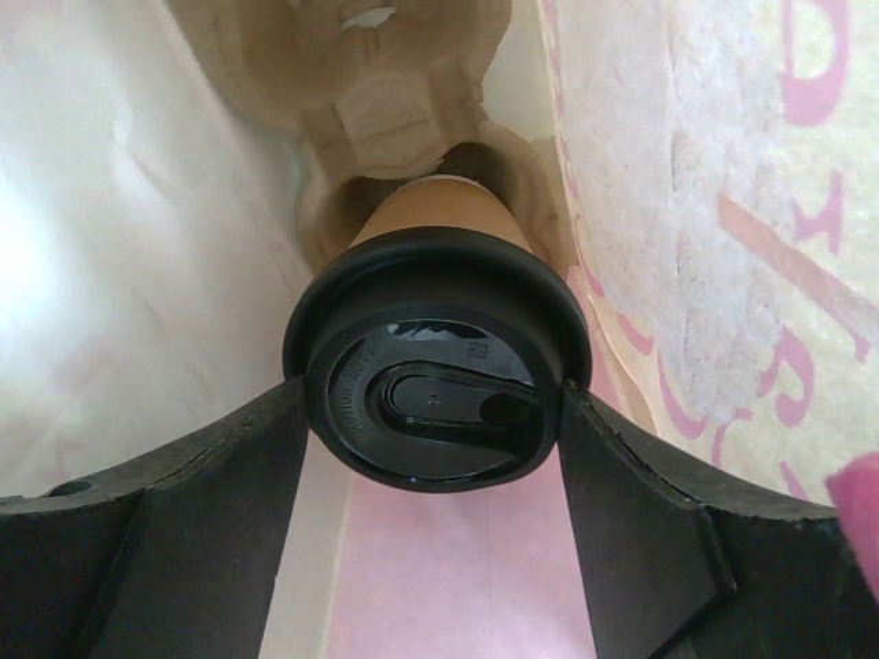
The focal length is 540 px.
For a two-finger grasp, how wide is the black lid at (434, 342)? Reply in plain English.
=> A gripper closing on the black lid at (434, 342) needs an opening of about 7.4 centimetres.
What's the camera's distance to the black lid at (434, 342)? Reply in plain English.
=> From the lens, the black lid at (434, 342) is about 13.5 centimetres away.
